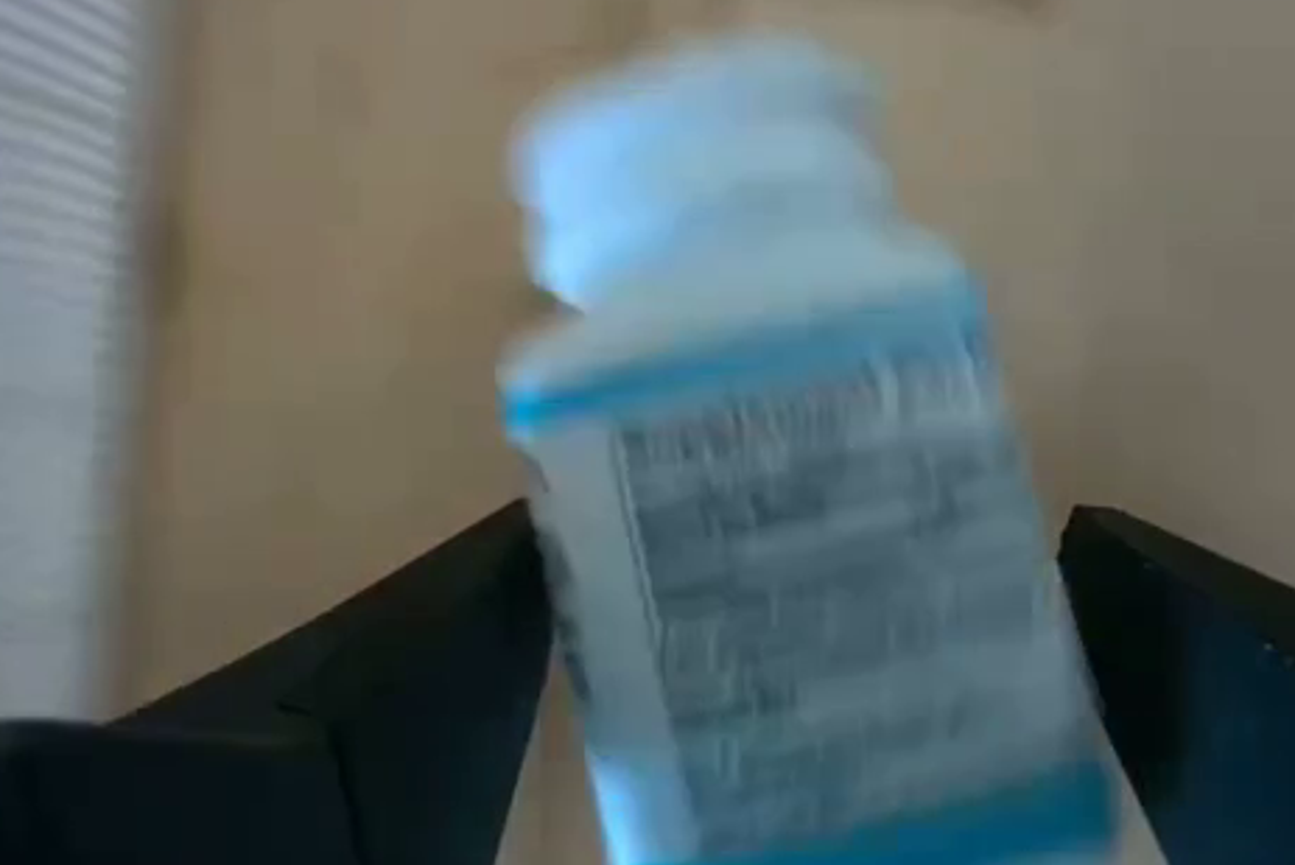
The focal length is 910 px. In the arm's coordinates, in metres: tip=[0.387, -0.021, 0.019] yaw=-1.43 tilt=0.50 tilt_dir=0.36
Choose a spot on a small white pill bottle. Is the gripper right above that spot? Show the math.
Small white pill bottle: at (815, 631)
Where the gripper would land: (810, 536)
Gap right in the image ≈ 0.002 m
Gap up in the image ≈ -0.008 m
Image right, in the arm's axes = (cos(yaw), sin(yaw)) = (cos(-1.43), sin(-1.43)) = (0.140, -0.990)
Image up, in the arm's axes = (-sin(yaw), cos(yaw)) = (0.990, 0.140)
Move = gap right × image right + gap up × image up = 0.002 × (0.140, -0.990) + (-0.008) × (0.990, 0.140) = (-0.008, -0.003) m
Goal = tip + move = (0.387, -0.021) + (-0.008, -0.003) = (0.379, -0.024) m
Length of the move = √((-0.008)² + (-0.003)²) = 0.009 m
Lined up (within 0.02 m)? 0.009 < 0.02, so yes
